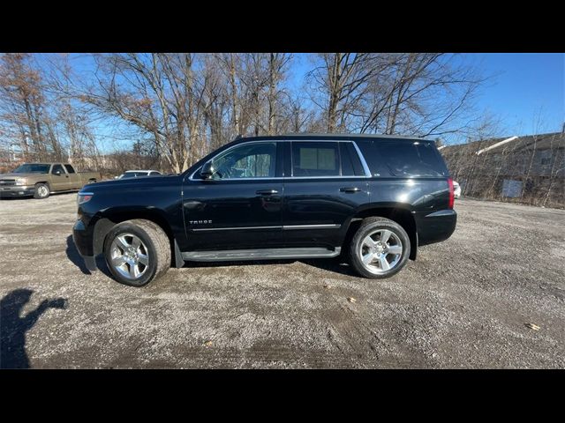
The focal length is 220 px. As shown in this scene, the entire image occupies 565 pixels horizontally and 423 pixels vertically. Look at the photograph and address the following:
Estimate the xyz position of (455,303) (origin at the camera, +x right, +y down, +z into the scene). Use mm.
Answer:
(2095, 1120, 2686)

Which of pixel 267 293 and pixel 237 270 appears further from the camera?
pixel 237 270

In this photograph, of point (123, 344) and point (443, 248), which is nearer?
point (123, 344)

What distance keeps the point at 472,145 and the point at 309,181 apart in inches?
687

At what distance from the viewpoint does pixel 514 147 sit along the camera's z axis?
14922 mm

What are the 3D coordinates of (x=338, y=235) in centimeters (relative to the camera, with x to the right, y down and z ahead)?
(82, 35, 322)

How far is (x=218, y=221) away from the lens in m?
3.03

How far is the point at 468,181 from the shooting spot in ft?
49.4

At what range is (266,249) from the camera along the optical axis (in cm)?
321

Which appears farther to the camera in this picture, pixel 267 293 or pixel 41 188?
pixel 41 188

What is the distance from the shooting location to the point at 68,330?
2174 millimetres

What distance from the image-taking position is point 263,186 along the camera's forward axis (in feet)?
9.98

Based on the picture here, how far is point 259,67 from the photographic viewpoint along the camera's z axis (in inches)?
587

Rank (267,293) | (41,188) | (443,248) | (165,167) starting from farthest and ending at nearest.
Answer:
1. (165,167)
2. (41,188)
3. (443,248)
4. (267,293)

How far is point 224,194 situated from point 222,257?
2.88ft

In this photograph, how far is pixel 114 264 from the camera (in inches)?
120

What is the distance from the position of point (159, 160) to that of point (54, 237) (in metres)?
19.6

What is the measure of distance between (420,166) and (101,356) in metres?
4.31

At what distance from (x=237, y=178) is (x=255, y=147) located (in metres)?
0.55

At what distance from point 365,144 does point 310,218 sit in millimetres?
1387

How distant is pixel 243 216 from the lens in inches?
120

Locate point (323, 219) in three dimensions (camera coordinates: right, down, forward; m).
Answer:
(0.58, 0.12, 3.14)

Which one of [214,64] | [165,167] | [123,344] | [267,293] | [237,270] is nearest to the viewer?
[123,344]
